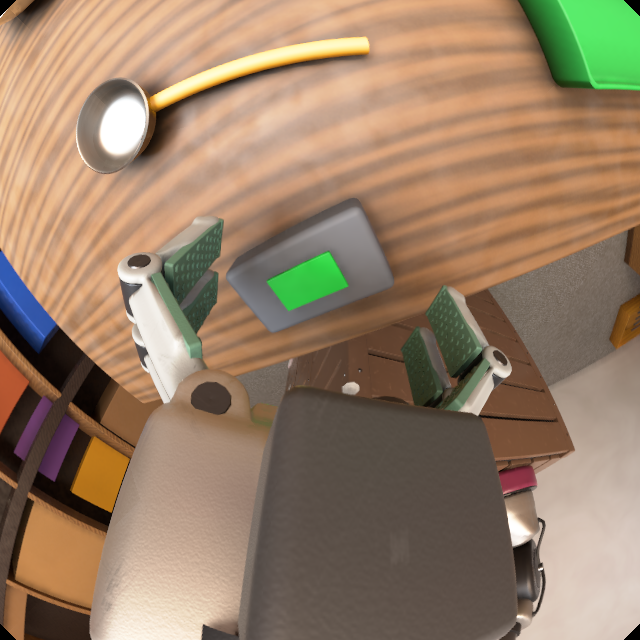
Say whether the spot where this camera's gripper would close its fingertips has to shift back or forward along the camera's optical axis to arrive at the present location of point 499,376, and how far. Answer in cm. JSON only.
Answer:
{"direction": "back", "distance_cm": 4.9}

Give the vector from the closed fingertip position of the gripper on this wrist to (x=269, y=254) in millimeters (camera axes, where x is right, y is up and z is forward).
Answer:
(-33, 25, 21)

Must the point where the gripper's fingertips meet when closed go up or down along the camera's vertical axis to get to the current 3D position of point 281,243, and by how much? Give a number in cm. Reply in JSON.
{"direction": "up", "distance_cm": 3.1}

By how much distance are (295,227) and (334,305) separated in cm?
5.7

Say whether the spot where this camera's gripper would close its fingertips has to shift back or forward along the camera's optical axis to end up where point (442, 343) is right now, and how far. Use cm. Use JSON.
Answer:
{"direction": "back", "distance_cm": 1.8}

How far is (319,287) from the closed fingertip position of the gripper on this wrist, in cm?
3.1

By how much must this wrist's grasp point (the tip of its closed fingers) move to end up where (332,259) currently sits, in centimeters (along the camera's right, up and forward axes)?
(0.5, 2.1, 1.7)

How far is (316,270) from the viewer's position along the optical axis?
15.8 cm

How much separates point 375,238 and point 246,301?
0.096 m

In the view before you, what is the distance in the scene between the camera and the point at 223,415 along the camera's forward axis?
4.6 centimetres

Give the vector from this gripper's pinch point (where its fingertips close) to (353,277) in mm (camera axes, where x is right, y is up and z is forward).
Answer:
(18, 12, 28)

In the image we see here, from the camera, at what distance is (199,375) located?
51 mm

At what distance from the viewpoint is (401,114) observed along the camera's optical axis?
12.0 cm

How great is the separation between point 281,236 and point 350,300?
0.061 meters

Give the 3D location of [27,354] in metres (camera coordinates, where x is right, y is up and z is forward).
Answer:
(-1.781, -0.210, 0.897)

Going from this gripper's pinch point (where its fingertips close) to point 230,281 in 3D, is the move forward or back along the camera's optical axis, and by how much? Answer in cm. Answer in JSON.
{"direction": "forward", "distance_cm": 3.4}

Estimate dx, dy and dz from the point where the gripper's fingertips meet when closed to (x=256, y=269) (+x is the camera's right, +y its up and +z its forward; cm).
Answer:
(-4.3, 1.7, 2.7)

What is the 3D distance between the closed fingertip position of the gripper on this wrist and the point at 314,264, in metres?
0.028

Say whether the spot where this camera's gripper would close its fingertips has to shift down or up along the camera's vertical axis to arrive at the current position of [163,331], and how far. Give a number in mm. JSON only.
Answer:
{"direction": "down", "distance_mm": 18}

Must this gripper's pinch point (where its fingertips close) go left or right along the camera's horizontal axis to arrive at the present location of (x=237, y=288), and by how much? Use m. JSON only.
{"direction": "left", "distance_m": 0.058}
